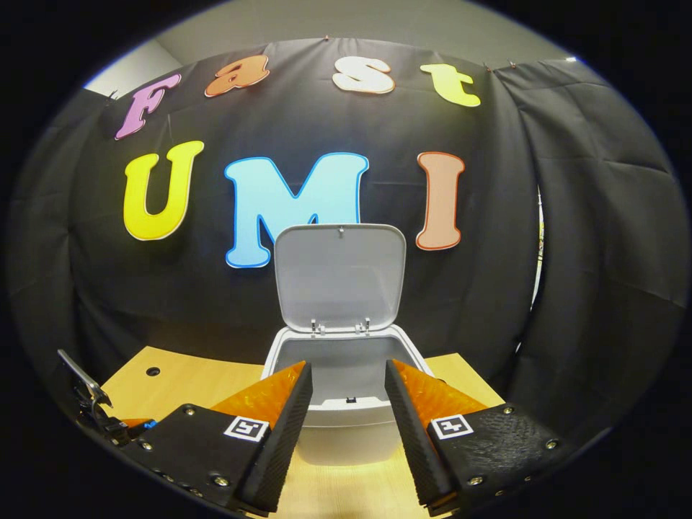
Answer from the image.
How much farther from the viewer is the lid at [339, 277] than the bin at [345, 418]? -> 5.3 in
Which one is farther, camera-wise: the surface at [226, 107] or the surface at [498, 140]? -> The surface at [498, 140]
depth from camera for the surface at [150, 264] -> 18.5 in
